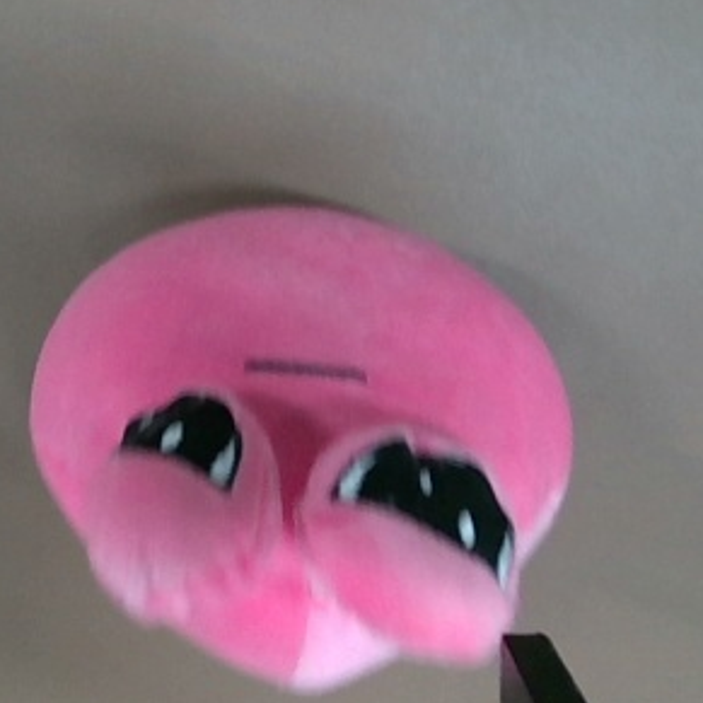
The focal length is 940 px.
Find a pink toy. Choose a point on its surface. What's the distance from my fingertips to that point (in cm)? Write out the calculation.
Where the fingertips would meet: at (226, 653), depth ≈ 16.4 cm
Pink toy: at (300, 428), depth ≈ 24.6 cm
Forward = object depth - fingertip depth = 24.6 - 16.4 = 8.2 cm
Right of the fingertips ≈ 1.4 cm
Down from the fingertips ≈ -2.9 cm
Total distance = sqrt(forward^2 + right^2 + down^2) = sqrt(8.2^2 + 1.4^2 + (-2.9)^2) = 8.8 cm
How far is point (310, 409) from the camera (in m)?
0.250
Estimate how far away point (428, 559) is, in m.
0.213
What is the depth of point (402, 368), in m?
0.267
